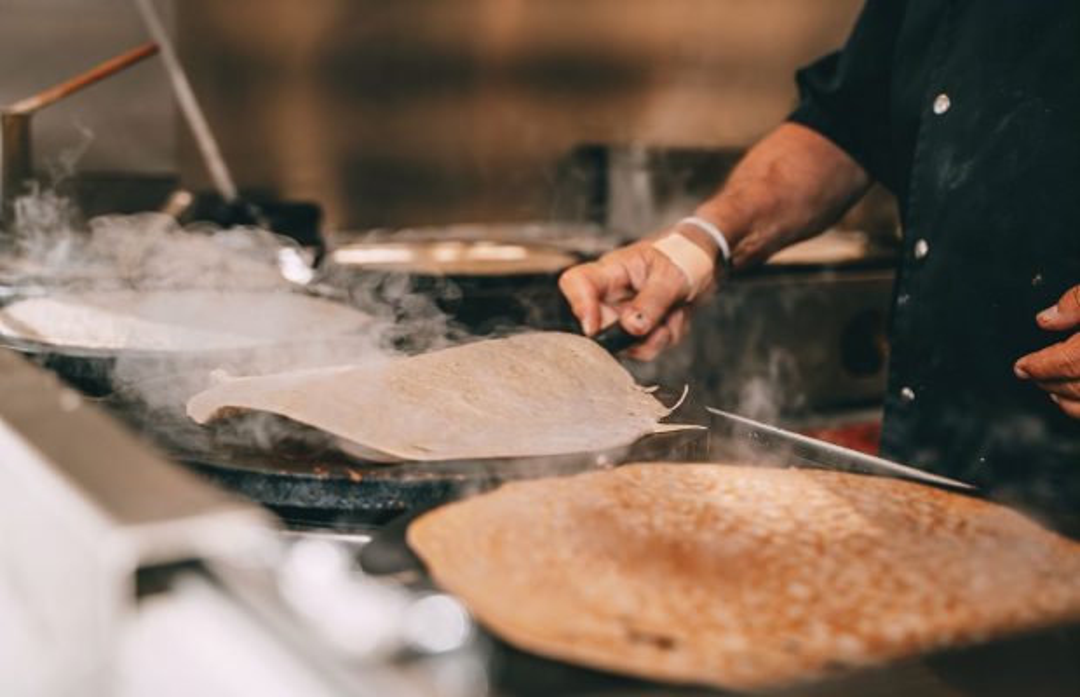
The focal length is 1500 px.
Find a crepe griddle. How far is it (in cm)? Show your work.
Location: (342, 474)
Edge pixels: (101, 401), (697, 459)
Apparent size = √((697 − 101)² + (459 − 401)²) = 599 px
Actual size ≈ 37.4 cm
Depth = focal length × actual size ÷ apparent size = 1500 × 37.4 ÷ 599 = 93.7 cm
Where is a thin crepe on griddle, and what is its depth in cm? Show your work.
Location: (460, 399)
Edge pixels: (189, 403), (655, 399)
Apparent size = √((655 − 189)² + (403 − 399)²) = 466 px
Actual size ≈ 32.3 cm
Depth = focal length × actual size ÷ apparent size = 1500 × 32.3 ÷ 466 = 104.0 cm
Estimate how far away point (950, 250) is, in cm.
131.4
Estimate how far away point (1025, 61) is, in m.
1.264
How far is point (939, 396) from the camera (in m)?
1.334
